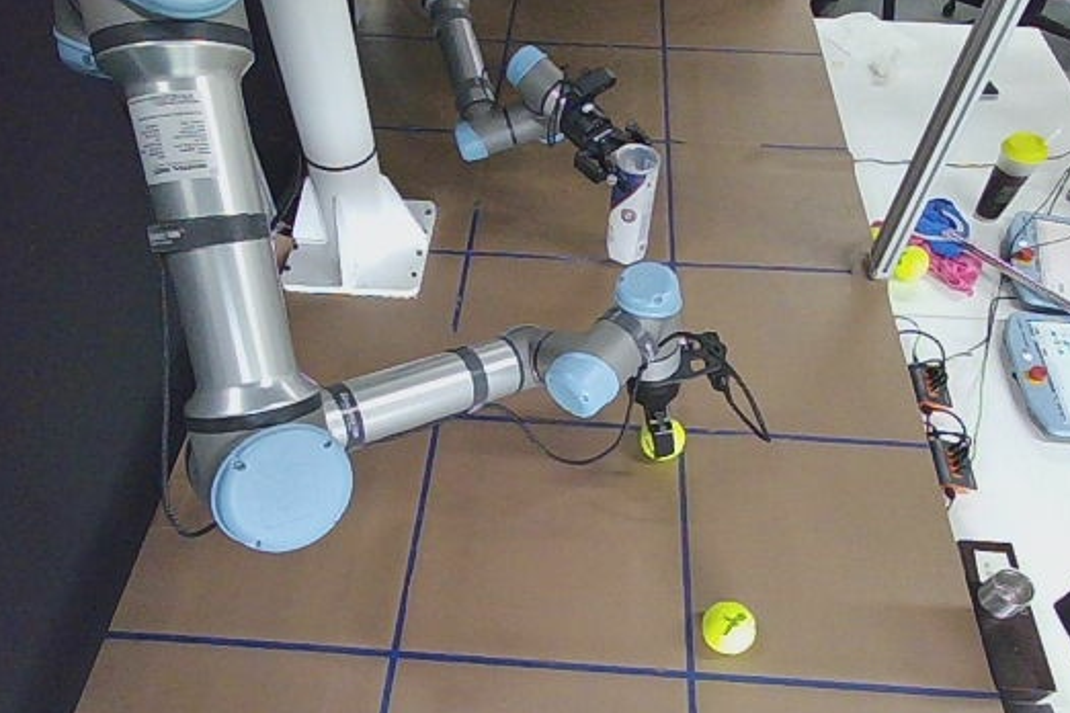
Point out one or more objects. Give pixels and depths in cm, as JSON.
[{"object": "pink and blue cloth pile", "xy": [943, 228], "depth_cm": 164.3}, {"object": "small metal cup", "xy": [1003, 595], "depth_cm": 108.0}, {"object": "dark bottle with yellow lid", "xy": [1019, 152], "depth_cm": 156.4}]
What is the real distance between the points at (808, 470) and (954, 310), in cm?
62.2
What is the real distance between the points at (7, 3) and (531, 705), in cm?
102.3
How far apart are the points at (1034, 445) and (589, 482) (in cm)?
82.3
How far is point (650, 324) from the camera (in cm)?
88.6
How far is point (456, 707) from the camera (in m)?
0.982
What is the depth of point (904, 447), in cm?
121.5
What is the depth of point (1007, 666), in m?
1.047
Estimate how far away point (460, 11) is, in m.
1.498
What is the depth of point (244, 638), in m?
1.034
